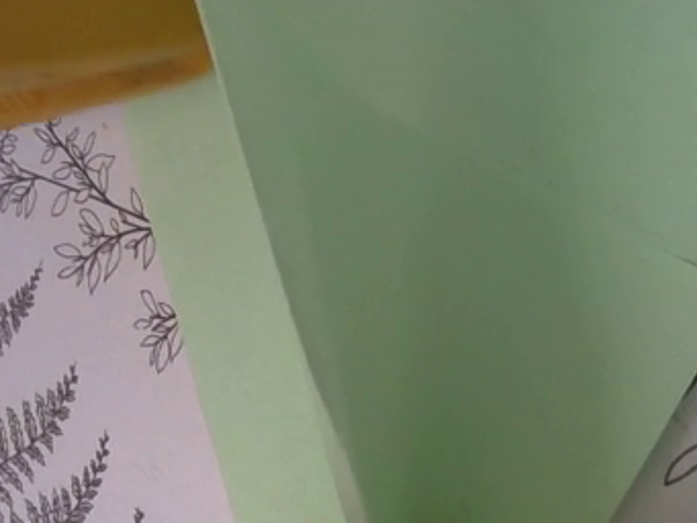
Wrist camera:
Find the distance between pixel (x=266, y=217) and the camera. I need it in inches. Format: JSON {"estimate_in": 4.0}
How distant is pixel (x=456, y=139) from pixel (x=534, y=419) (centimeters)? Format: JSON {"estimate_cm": 3.2}
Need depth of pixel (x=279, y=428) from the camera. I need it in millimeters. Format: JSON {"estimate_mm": 105}
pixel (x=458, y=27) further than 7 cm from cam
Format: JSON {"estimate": true}
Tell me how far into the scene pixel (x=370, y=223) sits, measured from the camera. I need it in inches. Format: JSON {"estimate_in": 3.8}
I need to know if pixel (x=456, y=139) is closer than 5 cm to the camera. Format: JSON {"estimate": false}
